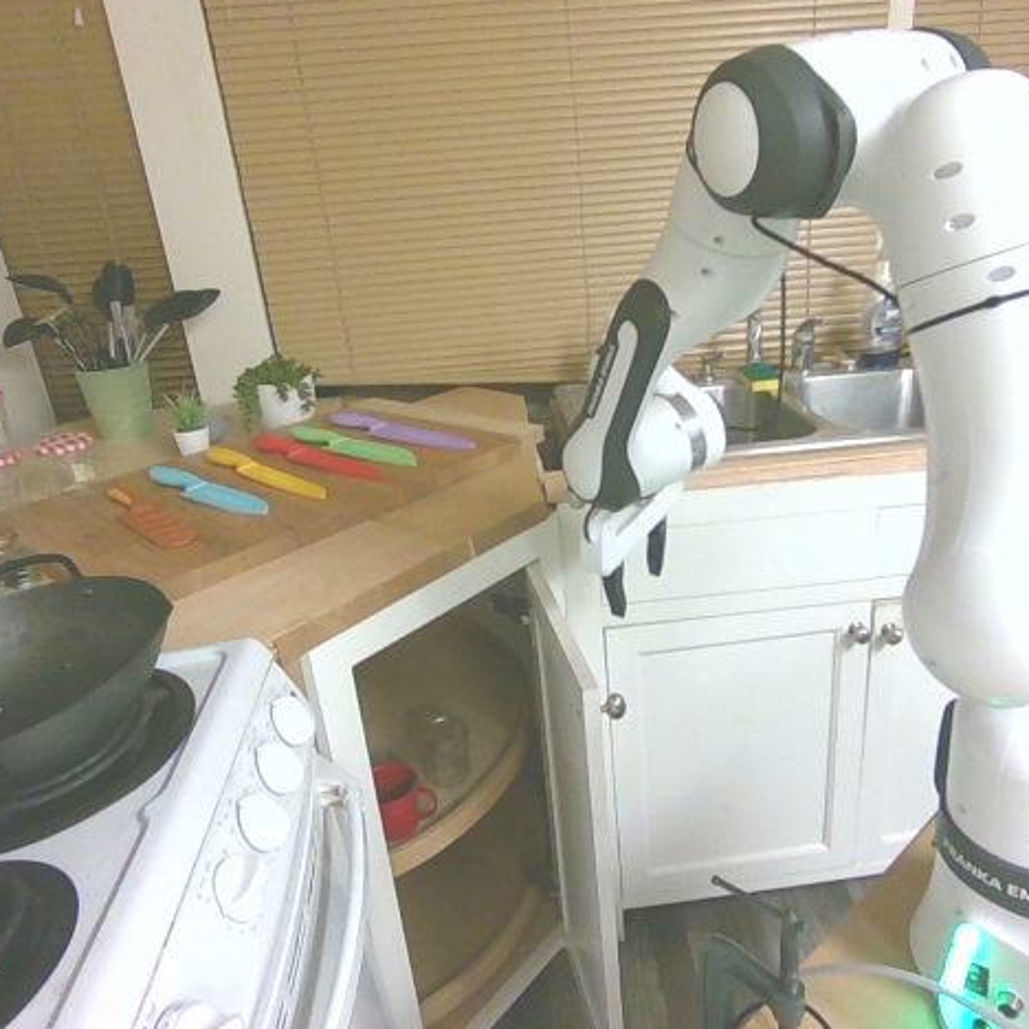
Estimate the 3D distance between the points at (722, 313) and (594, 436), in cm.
17.7
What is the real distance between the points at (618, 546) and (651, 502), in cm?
8.0
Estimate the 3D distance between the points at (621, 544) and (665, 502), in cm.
10.4
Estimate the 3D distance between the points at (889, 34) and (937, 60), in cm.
3.6
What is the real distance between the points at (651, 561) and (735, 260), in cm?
53.3
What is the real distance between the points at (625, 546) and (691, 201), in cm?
45.8
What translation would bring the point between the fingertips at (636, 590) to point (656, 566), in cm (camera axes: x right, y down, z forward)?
2.8, -3.1, 1.5
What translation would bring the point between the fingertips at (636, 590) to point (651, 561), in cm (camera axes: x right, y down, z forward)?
2.2, -3.7, 1.6
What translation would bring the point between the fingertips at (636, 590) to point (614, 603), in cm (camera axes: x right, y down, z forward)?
-3.1, 1.3, -3.6
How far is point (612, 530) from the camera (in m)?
1.005
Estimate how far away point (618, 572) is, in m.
1.061
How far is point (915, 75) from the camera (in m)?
0.548
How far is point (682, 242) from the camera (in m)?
0.718
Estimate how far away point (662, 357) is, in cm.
76.2
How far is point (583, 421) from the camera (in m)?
0.852
